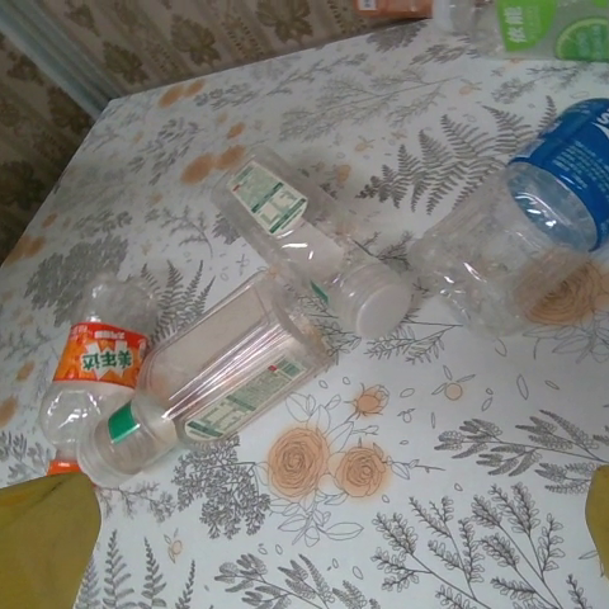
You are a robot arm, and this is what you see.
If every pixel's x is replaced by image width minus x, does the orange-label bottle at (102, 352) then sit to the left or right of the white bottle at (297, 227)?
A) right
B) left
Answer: A
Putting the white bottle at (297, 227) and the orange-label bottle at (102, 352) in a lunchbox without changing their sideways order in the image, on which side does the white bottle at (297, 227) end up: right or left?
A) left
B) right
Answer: B
